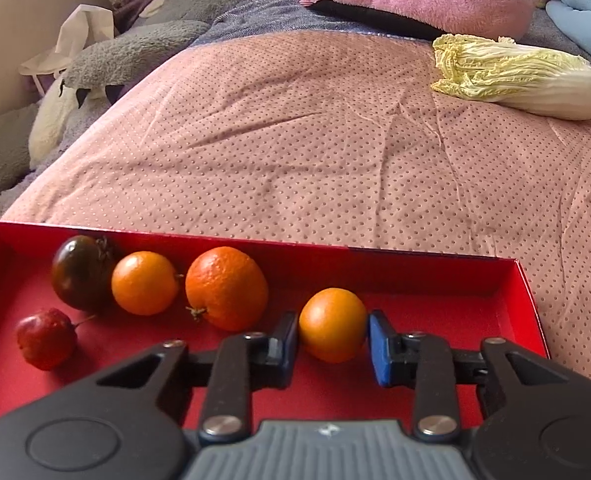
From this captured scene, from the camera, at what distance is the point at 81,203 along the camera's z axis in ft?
0.80

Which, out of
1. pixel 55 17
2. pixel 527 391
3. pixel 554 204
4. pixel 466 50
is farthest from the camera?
pixel 55 17

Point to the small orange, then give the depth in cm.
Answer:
[333,324], 13.8 cm

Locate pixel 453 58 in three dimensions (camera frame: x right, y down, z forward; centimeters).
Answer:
(16.2, -19.1, 32.5)

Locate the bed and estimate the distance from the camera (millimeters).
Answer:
[350, 148], 276 millimeters

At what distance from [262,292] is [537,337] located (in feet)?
0.45

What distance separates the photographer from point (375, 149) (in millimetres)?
274

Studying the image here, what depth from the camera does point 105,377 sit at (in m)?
0.08

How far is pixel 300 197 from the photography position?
0.815 feet

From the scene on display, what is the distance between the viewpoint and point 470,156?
0.27 meters

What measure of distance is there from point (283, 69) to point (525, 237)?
27.5cm

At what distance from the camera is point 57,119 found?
0.65 meters

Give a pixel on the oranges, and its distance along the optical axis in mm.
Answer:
(226, 286), 161 mm

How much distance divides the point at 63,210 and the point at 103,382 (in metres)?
0.22

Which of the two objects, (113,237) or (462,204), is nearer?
(113,237)

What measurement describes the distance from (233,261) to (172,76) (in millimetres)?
306

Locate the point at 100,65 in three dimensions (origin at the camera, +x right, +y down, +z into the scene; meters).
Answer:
(-0.399, -0.340, 0.599)

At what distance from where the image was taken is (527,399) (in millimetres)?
58

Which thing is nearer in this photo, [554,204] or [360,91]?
[554,204]

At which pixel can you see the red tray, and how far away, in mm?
[424,272], 184 mm

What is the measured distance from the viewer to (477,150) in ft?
0.91
